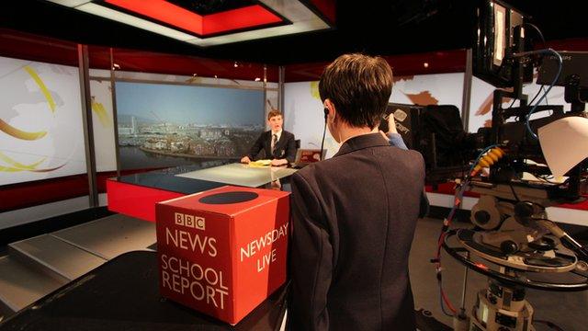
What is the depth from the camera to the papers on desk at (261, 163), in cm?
334.8
